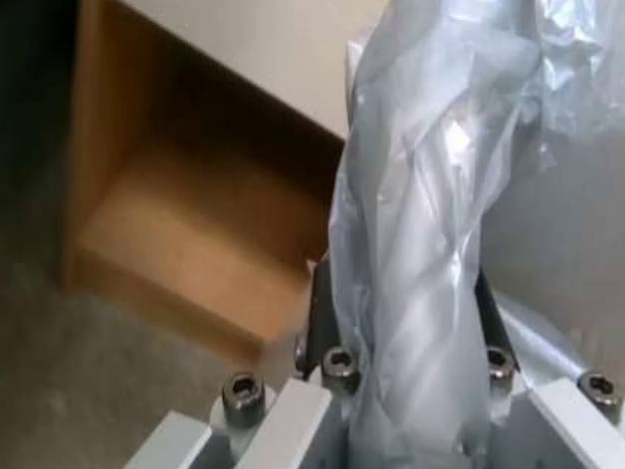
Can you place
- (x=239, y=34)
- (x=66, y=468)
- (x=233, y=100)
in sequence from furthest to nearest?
(x=233, y=100) → (x=66, y=468) → (x=239, y=34)

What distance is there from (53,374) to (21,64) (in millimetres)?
277

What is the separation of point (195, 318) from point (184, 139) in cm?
18.0

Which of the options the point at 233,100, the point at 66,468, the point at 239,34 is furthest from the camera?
the point at 233,100

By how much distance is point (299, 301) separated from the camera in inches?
21.70

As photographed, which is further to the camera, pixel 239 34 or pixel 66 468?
pixel 66 468

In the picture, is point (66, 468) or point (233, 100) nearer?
point (66, 468)

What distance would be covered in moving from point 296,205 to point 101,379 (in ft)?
0.884

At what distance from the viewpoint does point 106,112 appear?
0.436 metres

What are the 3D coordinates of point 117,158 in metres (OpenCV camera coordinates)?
(-0.201, -0.059, 0.515)

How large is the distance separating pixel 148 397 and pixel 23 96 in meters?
0.325

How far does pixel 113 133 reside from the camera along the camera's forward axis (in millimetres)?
476

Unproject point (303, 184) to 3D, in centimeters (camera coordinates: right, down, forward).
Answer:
(-1.1, -5.0, 65.0)

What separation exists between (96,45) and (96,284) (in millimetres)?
216

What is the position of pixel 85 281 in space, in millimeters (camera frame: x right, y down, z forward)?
(-233, 36, 511)

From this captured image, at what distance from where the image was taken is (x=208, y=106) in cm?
65.5

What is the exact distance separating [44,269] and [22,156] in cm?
11.9

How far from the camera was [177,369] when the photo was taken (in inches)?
20.40

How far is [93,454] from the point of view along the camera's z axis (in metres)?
0.446

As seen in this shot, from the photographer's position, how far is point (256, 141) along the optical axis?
65.7 cm

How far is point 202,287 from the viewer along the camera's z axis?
0.507m

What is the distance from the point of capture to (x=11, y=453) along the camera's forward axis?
1.386 ft

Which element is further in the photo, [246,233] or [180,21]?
[246,233]
